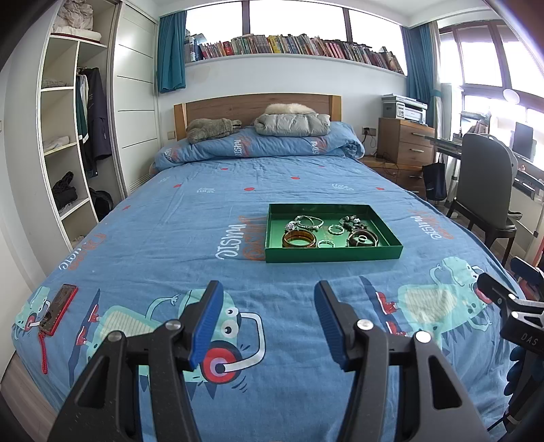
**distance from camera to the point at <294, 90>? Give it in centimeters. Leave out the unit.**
161.1

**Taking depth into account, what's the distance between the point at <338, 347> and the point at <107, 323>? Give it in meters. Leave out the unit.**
0.406

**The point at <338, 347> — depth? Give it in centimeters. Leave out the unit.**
7.1

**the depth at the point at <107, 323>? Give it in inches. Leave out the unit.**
10.7

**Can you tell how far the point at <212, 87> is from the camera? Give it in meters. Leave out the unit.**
1.563

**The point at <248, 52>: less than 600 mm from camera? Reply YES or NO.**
NO.

